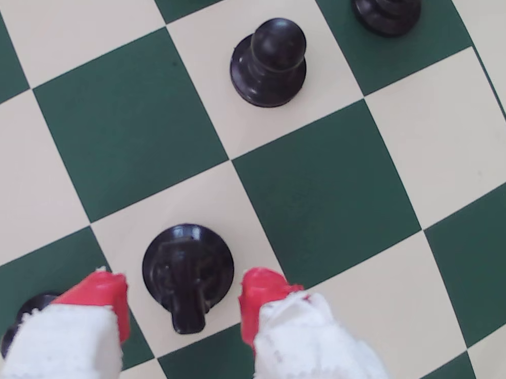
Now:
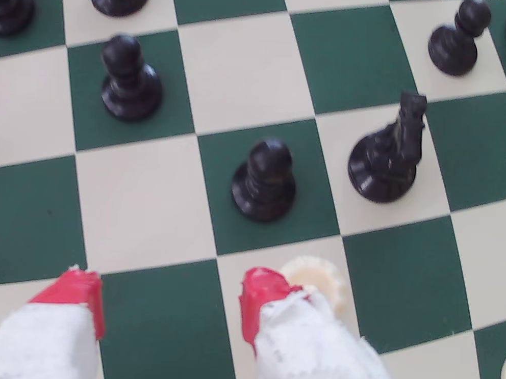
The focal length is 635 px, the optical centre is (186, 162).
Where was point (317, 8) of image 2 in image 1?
[74, 66]
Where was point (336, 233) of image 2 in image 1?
[158, 353]
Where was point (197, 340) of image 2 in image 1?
out of view
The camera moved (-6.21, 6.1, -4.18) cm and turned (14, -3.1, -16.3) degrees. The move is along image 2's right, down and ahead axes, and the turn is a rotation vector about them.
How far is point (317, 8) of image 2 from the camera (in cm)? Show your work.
Match in image 1: (74, 66)
Lens distortion: too large to triangulate
Depth ≈ 20.5 cm
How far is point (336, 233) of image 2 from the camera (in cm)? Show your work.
Match in image 1: (158, 353)
Lens distortion: too large to triangulate
Depth ≈ 18.1 cm
